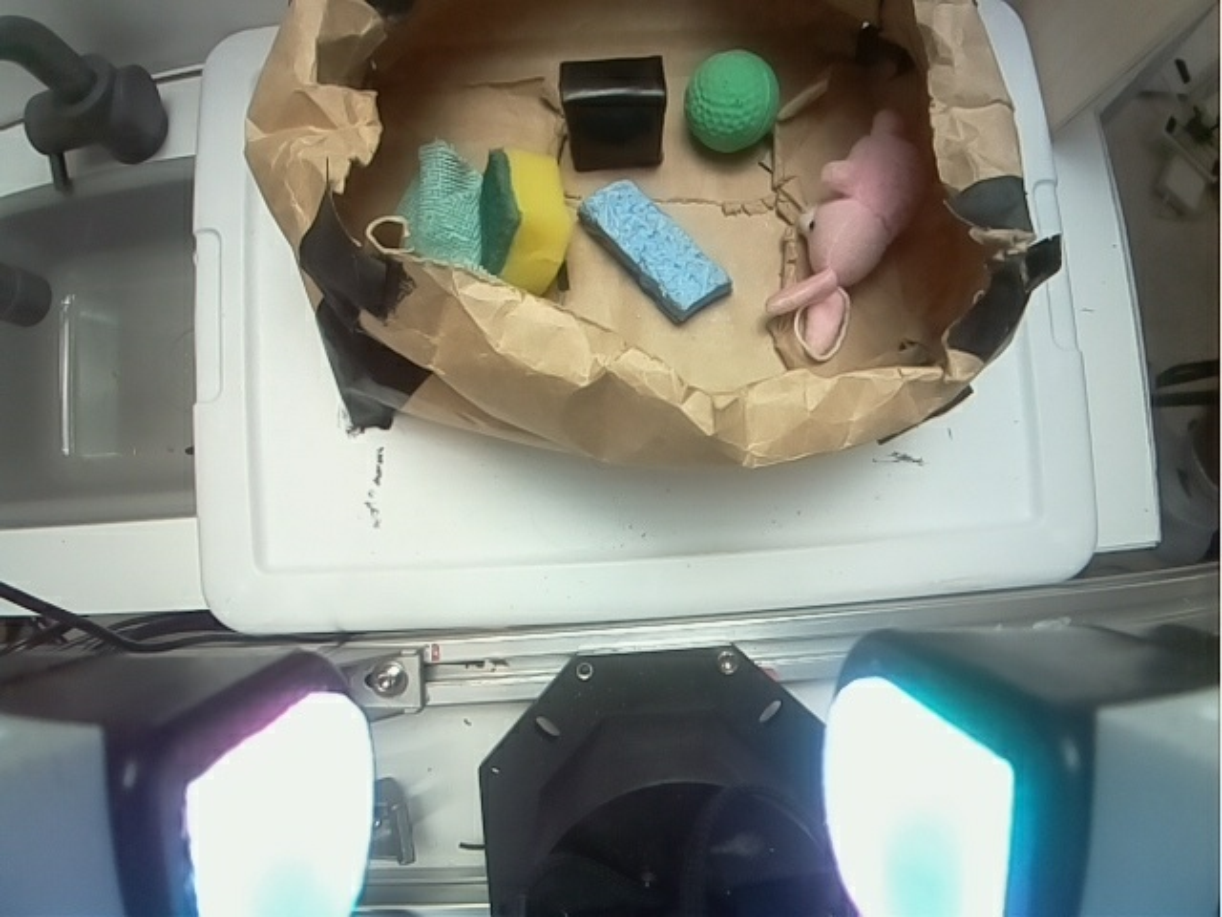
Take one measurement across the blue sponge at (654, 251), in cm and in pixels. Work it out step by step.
Actual size ≈ 7.0 cm
Opposite edges: (596, 193), (707, 304)
Size in pixels = √((707 − 596)² + (304 − 193)²) = 157 px
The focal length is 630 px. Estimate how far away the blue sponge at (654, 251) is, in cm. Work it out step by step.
Depth = focal length × actual size ÷ size in pixels = 630 × 7.0 ÷ 157 = 28.1 cm
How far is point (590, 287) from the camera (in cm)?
29.0
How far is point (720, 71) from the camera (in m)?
0.264
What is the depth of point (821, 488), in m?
0.293
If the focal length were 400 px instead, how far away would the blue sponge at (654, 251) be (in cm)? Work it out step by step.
Depth = focal length × actual size ÷ size in pixels = 400 × 7.0 ÷ 157 = 17.8 cm
